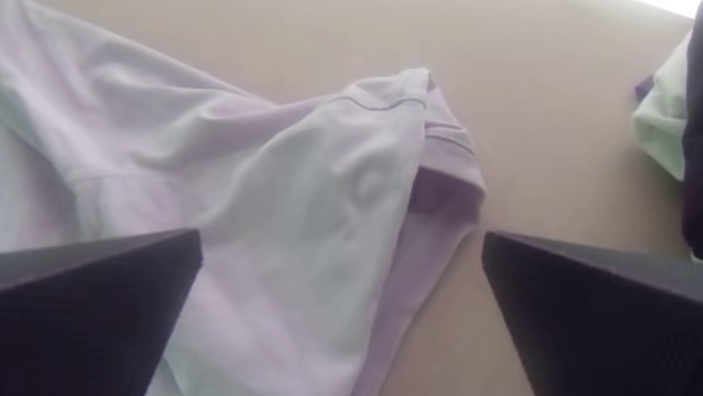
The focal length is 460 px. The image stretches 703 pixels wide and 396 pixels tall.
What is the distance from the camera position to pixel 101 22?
373 millimetres

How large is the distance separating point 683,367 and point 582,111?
0.916ft

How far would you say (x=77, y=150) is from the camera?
262 millimetres

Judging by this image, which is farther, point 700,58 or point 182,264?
point 700,58

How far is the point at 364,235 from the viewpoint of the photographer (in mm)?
226

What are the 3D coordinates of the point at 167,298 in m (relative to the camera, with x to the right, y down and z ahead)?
(-0.038, 0.022, 0.091)

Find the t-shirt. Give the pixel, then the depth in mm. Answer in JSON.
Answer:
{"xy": [276, 218], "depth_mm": 243}

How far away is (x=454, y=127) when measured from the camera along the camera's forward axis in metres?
0.25

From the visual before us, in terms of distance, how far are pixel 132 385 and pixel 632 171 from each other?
295 mm

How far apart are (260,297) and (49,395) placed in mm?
181

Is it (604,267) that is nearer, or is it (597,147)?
(604,267)

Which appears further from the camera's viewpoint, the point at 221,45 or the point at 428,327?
the point at 221,45

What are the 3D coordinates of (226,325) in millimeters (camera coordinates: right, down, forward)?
(-61, 64, 218)

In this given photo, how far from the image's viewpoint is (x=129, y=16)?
1.220 feet

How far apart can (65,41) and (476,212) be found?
15.11 inches

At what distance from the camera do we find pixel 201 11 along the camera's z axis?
1.195ft

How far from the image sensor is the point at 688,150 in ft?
0.65

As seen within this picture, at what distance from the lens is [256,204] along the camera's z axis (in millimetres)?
247
